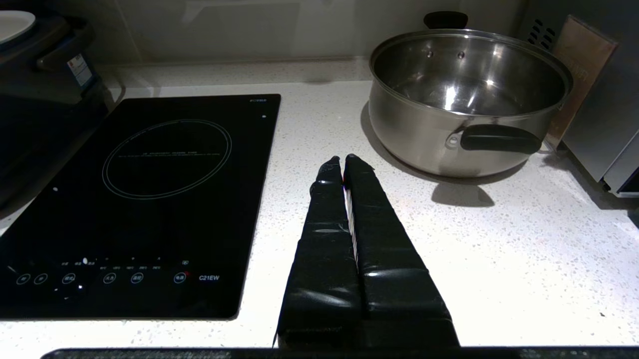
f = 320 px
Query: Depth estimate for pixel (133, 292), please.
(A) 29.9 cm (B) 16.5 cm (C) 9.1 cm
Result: A
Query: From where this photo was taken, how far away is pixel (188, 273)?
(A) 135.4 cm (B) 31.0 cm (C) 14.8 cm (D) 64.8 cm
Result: B
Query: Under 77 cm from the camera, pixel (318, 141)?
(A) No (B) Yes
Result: B
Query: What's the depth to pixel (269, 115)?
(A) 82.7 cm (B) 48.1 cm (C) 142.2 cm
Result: B
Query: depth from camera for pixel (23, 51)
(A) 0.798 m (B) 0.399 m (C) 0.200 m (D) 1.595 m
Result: B
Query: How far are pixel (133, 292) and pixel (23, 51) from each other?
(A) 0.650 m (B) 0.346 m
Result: B
